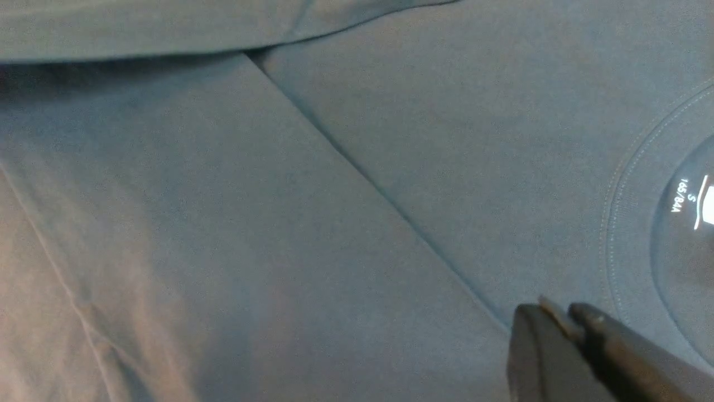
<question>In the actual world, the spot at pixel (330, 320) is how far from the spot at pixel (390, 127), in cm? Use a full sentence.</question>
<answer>The distance from the spot at pixel (330, 320) to the spot at pixel (390, 127) is 11.6 centimeters.</answer>
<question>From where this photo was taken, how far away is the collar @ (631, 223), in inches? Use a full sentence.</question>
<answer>Along the camera's viewing axis, the collar @ (631, 223) is 10.8 inches out.</answer>
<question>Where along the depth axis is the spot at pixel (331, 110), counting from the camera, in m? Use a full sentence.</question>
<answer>The camera is separated from the spot at pixel (331, 110) by 0.295 meters.</answer>
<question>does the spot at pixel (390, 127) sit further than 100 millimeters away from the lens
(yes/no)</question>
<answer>Yes</answer>
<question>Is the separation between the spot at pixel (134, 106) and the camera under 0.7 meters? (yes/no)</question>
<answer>Yes</answer>
